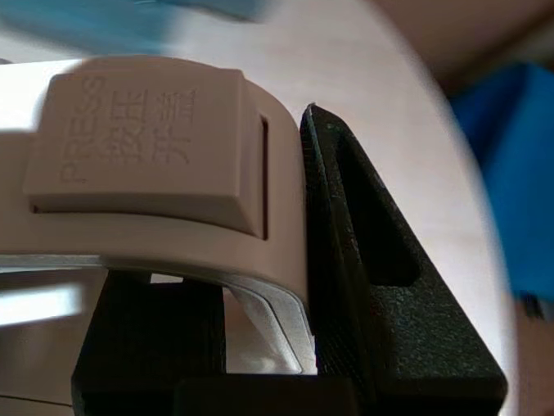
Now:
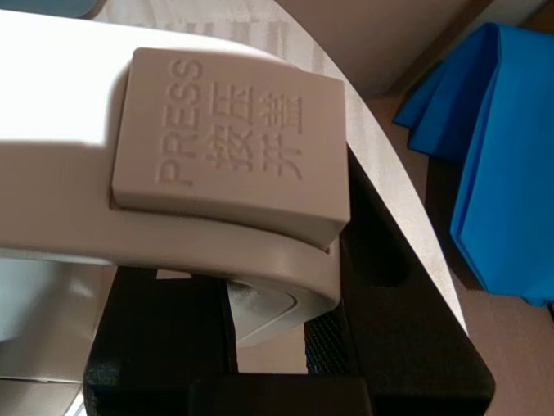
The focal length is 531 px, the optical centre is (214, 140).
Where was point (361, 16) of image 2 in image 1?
[414, 37]
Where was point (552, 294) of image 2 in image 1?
[532, 287]
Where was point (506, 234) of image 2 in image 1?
[507, 233]
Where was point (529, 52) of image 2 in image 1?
[551, 91]
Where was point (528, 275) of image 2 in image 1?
[516, 269]
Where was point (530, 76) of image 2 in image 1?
[548, 110]
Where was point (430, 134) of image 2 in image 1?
hidden
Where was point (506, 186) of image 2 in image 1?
[514, 194]
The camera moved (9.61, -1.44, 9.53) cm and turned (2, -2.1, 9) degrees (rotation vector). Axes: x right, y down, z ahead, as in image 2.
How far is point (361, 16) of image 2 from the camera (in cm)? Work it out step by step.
Same point in image 1: (414, 37)
Lens distortion: small
Corrected for the turn = (414, 37) rotated by (-2, 2.1, -9) degrees = (418, 23)
Disparity in x = 418 − 361 = 57 px
Pixels from centre = 418 − 214 = 204 px
Depth = (focal length × move right − pixels from centre × move ahead) ÷ disparity = (531 × 9.61 − 204 × 9.53) ÷ 57 = (5102.91 − 1944.12) ÷ 57 = 3158.79 ÷ 57 = 55.4 cm
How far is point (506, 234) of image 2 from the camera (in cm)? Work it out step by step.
Same point in image 1: (507, 233)
Lens distortion: small
Corrected for the turn = (507, 233) rotated by (-2, 2.1, -9) degrees = (547, 204)
Disparity in x = 547 − 506 = 41 px
Pixels from centre = 547 − 214 = 333 px
Depth = (focal length × move right − pixels from centre × move ahead) ÷ disparity = (531 × 9.61 − 333 × 9.53) ÷ 41 = (5102.91 − 3173.49) ÷ 41 = 1929.42 ÷ 41 = 47.1 cm
